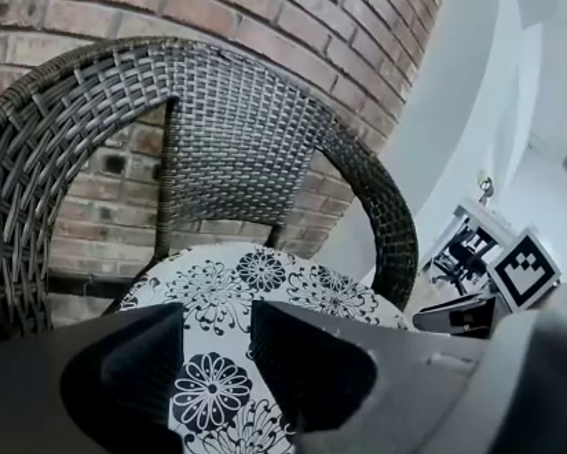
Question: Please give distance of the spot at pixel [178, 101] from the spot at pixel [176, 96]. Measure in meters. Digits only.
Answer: 0.005

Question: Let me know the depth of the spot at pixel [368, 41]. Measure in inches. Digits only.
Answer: 14.8

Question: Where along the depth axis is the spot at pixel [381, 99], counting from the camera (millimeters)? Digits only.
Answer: 506

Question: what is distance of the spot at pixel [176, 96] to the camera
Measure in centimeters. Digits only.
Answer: 18.3

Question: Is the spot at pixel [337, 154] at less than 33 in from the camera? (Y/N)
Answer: Y

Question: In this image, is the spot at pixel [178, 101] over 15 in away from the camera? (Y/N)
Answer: N

